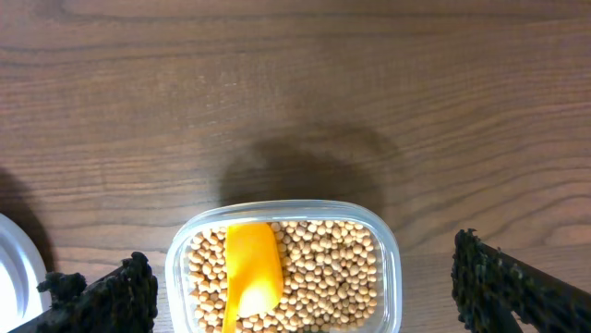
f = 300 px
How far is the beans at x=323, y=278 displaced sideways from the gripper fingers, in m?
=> right by 0.023 m
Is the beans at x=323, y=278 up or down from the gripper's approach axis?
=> down
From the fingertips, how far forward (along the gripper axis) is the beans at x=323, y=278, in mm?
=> 97 mm
